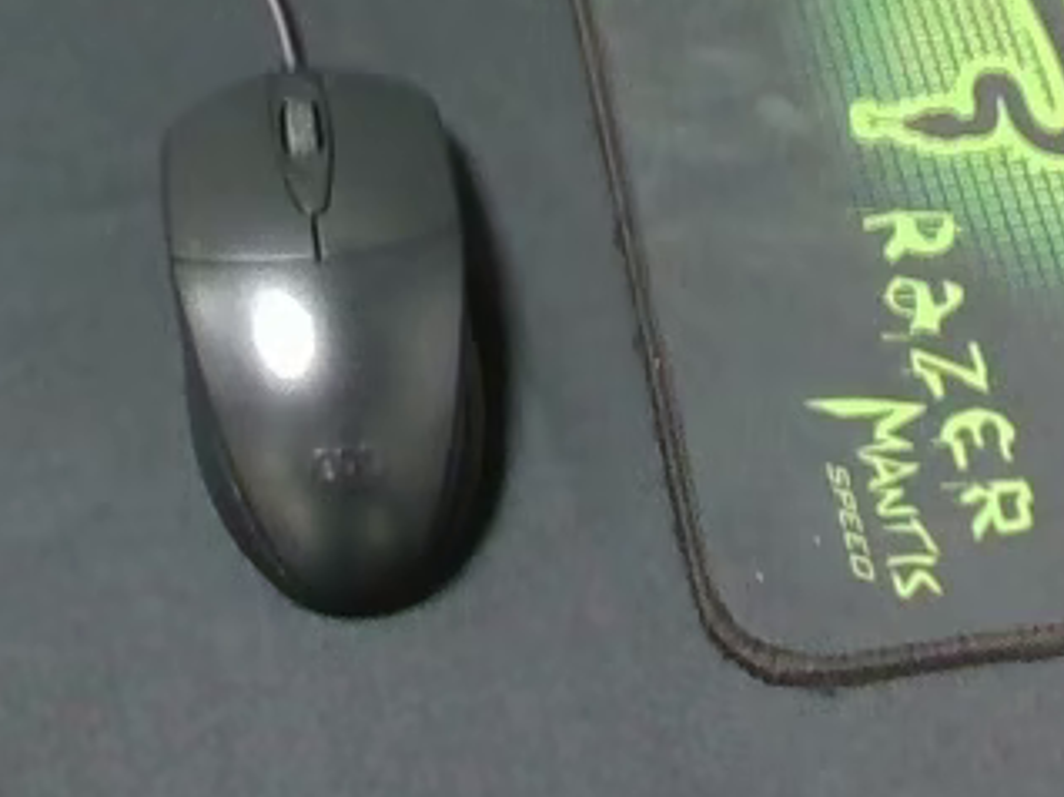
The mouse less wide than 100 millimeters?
Yes
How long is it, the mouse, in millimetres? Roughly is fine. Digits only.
109
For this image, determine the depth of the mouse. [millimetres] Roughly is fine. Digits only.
379
